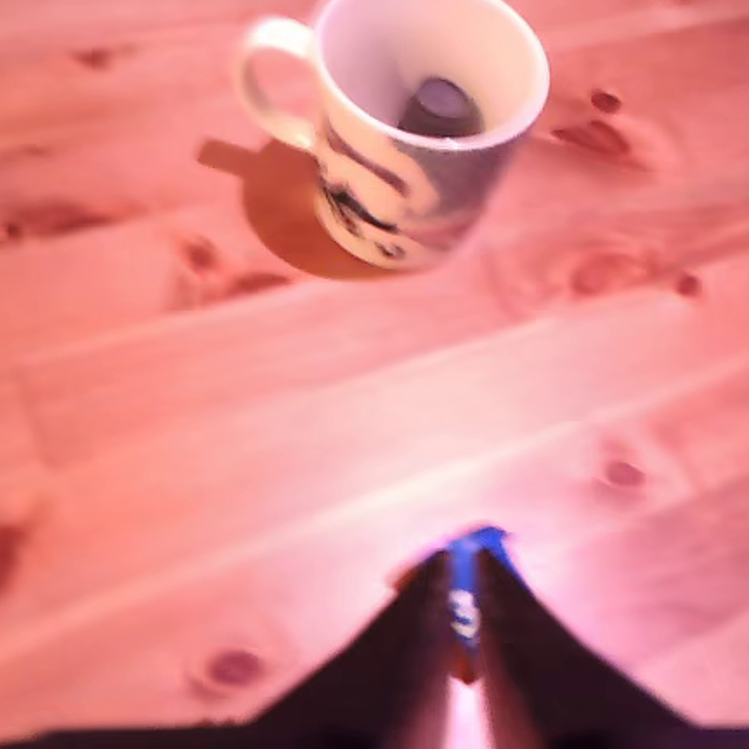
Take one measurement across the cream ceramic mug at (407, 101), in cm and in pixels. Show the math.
True size: about 9.0 cm
Edge pixels: (318, 160), (526, 25)
Size in the image = sqrt((526 - 318)^2 + (160 - 25)^2) = 248 px
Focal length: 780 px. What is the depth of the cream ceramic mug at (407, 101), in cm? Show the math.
Depth = focal length * true size / size in the image = 780 * 9.0 / 248 = 28.3 cm
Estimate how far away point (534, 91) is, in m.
0.27
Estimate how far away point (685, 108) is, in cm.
40.5
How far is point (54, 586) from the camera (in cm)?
25.2
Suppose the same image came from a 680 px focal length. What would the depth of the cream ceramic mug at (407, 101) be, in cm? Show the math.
Depth = focal length * true size / size in the image = 680 * 9.0 / 248 = 24.7 cm
